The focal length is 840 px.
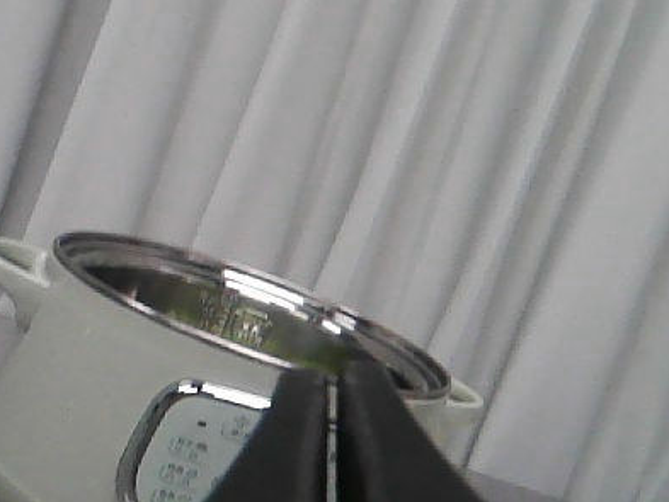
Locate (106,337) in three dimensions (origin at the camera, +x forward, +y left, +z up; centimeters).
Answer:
(38.6, 10.4, -3.9)

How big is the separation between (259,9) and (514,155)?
28.0 centimetres

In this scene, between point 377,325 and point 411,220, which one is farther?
point 411,220

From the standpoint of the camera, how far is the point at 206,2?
0.786 m

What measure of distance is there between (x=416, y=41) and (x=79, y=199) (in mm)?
346

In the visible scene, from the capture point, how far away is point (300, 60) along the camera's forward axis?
776 mm

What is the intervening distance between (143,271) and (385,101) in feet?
1.126

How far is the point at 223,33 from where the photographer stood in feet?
2.605

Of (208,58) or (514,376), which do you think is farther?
(514,376)

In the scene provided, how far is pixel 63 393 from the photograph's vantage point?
39.1 centimetres

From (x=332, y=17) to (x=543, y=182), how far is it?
0.262 m

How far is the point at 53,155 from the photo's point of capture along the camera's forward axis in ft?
2.527

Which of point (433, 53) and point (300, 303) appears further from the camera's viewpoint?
point (433, 53)

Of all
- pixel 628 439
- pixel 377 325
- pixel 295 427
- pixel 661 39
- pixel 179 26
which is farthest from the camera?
pixel 628 439

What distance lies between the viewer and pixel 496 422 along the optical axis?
85.7 cm

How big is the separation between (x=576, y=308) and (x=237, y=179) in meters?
0.357

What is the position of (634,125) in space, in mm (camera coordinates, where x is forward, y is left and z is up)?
(832, -295, 124)

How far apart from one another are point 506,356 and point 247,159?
32.9 cm

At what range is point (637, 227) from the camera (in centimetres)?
83.6

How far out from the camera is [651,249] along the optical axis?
840 millimetres

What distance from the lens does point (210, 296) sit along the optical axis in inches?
22.88

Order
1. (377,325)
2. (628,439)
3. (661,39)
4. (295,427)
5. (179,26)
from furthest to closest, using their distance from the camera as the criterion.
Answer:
1. (628,439)
2. (661,39)
3. (179,26)
4. (377,325)
5. (295,427)

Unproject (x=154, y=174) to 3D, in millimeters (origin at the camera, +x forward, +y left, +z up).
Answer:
(794, 171, 72)
